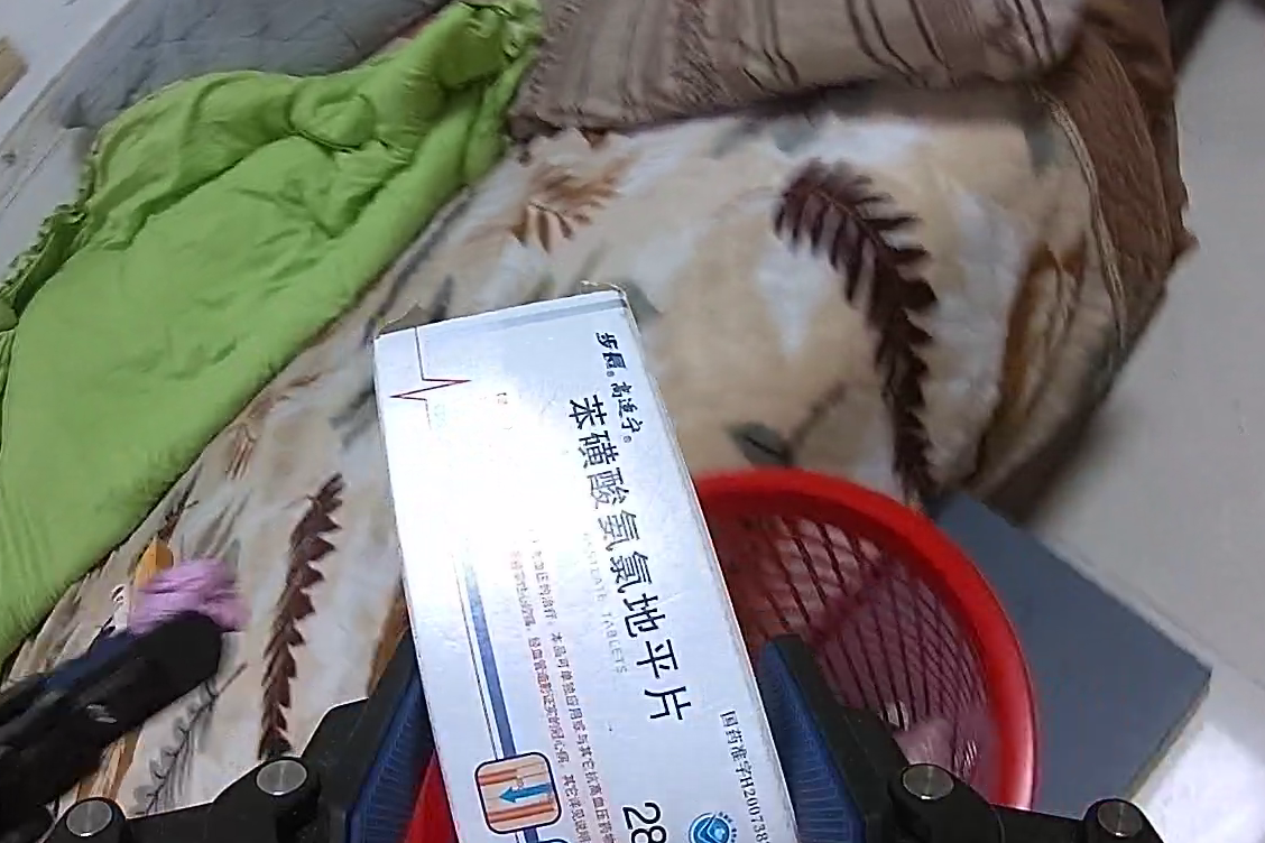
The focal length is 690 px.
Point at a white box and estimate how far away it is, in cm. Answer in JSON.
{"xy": [613, 786], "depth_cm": 9.4}
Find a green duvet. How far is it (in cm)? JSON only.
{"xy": [240, 209], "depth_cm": 75.8}
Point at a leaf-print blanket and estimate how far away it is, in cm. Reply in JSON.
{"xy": [888, 289], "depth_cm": 29.1}
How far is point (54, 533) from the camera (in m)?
0.692
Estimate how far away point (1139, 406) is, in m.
0.569
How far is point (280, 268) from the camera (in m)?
0.761
